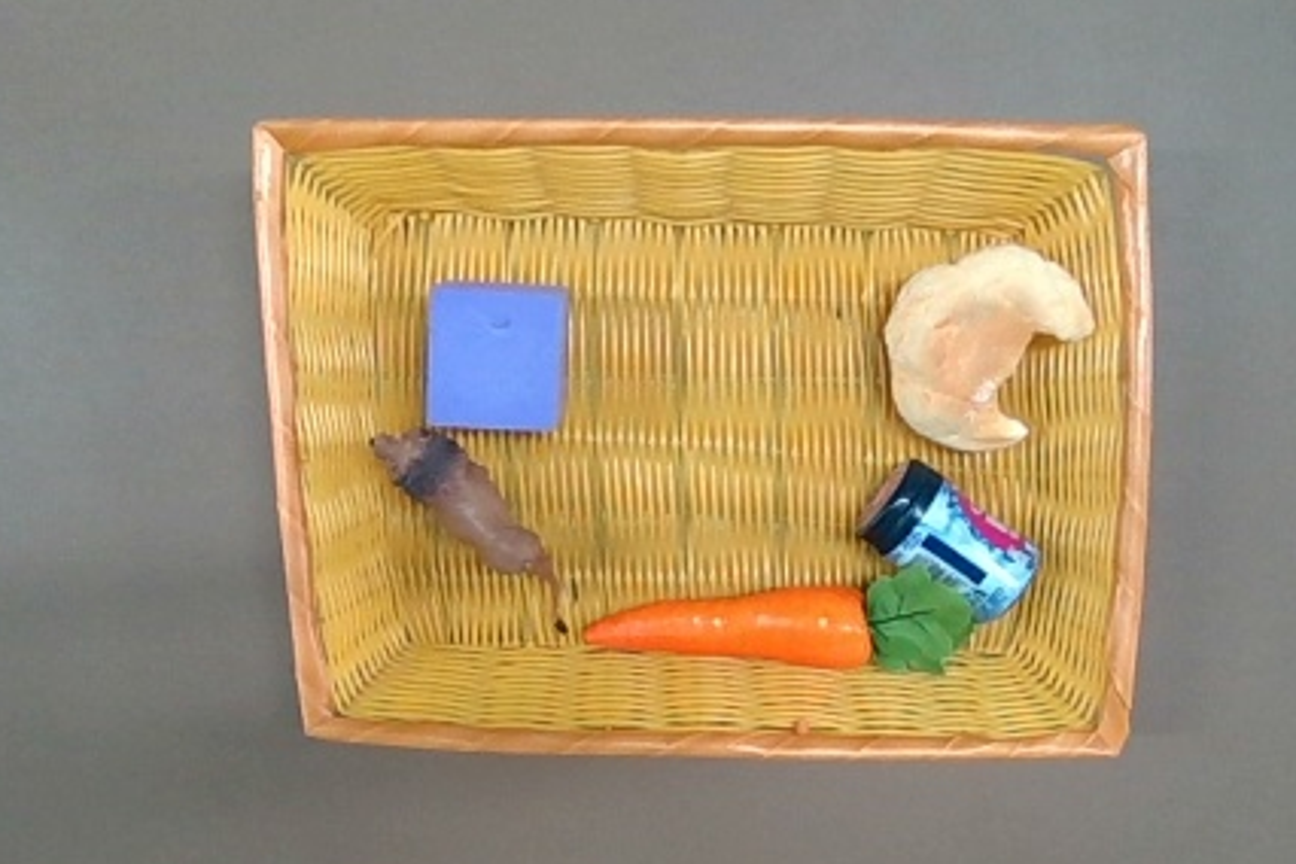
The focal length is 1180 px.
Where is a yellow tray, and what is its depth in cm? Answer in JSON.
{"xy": [302, 442], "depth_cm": 53.6}
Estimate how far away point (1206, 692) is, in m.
0.605
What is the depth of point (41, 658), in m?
0.618
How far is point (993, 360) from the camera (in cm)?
53.6
